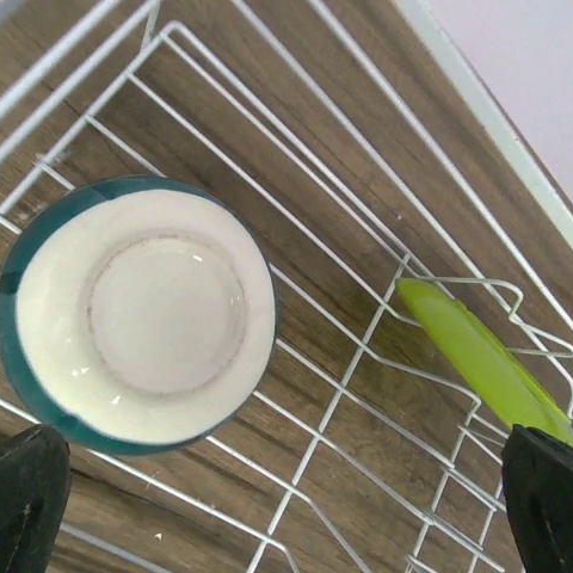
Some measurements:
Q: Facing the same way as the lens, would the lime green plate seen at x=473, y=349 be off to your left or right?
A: Right.
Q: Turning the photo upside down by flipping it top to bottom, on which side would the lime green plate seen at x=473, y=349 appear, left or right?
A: Right.
